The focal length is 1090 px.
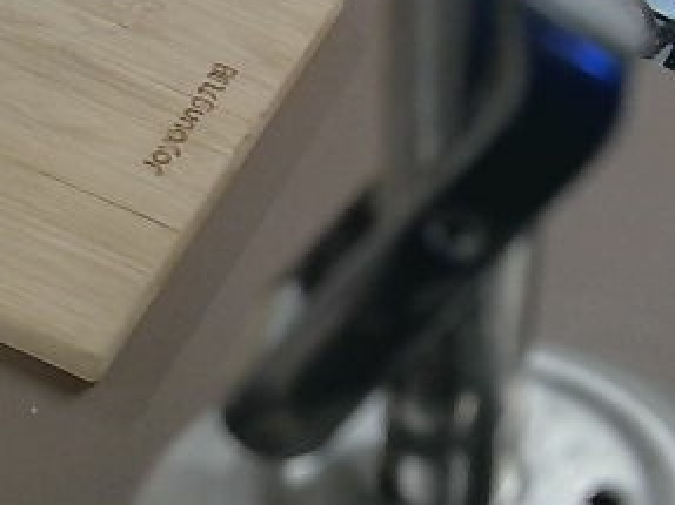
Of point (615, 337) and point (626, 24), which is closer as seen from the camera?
point (626, 24)

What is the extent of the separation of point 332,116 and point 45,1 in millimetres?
131

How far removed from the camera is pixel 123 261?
0.39 m

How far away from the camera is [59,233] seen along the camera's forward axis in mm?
391

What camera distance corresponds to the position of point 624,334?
1.423 feet

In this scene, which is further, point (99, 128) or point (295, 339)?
point (99, 128)

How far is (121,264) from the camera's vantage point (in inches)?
15.26

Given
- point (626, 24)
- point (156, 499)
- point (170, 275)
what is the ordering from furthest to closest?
point (170, 275) → point (156, 499) → point (626, 24)

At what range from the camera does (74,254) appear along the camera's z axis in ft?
1.27

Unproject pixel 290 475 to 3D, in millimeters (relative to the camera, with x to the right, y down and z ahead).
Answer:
(-7, 31, 150)

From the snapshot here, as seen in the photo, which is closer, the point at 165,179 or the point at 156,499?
the point at 156,499

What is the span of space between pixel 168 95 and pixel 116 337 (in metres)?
0.12

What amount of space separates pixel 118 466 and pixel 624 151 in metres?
0.28

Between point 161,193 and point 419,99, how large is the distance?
307mm

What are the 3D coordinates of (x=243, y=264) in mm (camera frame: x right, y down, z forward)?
(-36, 5, 418)

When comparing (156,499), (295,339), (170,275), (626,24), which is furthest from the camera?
(170,275)

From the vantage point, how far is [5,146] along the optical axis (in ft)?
1.35

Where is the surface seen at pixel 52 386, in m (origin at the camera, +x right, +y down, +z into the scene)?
(-0.097, 0.046, 0.369)

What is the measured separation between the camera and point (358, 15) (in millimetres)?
524

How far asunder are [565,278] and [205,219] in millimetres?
148

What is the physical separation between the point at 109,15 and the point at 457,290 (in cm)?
37.8

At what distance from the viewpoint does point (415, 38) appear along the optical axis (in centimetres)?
11.2

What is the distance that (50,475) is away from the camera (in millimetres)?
349
